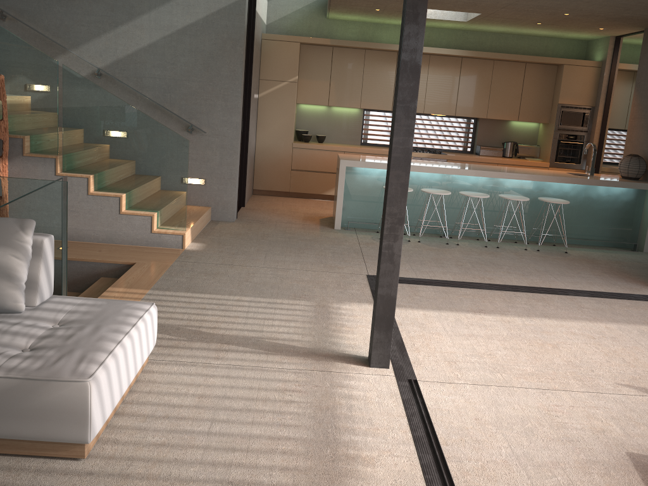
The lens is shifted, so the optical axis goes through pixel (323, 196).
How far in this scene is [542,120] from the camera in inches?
364

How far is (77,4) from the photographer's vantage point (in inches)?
263

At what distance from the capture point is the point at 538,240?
24.3 feet

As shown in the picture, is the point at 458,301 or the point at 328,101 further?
the point at 328,101

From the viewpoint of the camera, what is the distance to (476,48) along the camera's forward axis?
9408 mm

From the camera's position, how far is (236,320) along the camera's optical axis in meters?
4.05

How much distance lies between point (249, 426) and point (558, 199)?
5549 millimetres

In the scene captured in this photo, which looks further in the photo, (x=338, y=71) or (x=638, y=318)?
(x=338, y=71)

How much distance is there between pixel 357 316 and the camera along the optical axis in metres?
4.32

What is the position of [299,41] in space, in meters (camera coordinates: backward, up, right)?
(-8.76, 2.42, -0.39)

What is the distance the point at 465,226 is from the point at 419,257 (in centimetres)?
148

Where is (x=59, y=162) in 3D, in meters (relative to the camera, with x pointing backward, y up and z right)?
(-5.59, 0.34, -2.65)

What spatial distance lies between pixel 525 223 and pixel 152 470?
19.9ft

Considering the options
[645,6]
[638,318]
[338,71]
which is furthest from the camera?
[338,71]

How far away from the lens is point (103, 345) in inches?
103

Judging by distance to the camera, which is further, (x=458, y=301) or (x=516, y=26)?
(x=516, y=26)

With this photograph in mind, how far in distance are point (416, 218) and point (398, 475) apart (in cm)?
501

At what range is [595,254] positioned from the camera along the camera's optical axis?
6.97 metres

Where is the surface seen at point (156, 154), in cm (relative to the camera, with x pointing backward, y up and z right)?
(-566, 43, -169)

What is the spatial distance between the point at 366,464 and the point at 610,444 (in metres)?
1.34

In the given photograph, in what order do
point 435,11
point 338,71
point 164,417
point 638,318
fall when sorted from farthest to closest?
point 338,71 > point 435,11 > point 638,318 > point 164,417

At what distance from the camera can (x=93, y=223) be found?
5.69 metres

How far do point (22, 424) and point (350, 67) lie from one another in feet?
24.8
